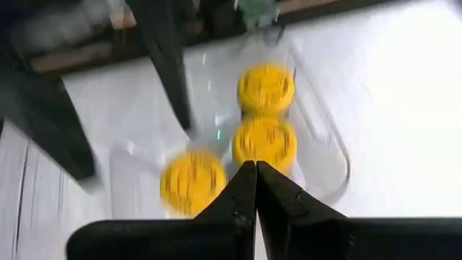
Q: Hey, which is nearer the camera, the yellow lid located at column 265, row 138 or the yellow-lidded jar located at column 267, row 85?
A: yellow lid
